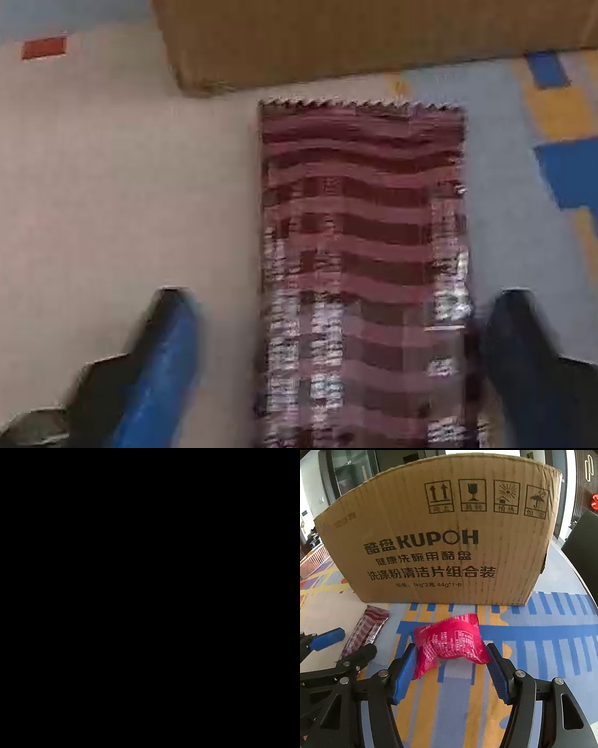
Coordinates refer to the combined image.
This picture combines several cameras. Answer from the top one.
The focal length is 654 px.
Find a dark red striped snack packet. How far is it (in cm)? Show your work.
Pixel: (366, 323)
Edges: (259, 323), (471, 331)
Apparent size = √((471 - 259)² + (331 - 323)²) = 212 px
Actual size ≈ 4.0 cm
Depth = focal length × actual size / apparent size = 654 × 4.0 / 212 = 12.3 cm
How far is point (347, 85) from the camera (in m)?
0.158
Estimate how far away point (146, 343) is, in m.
0.097
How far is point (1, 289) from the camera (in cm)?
12.8
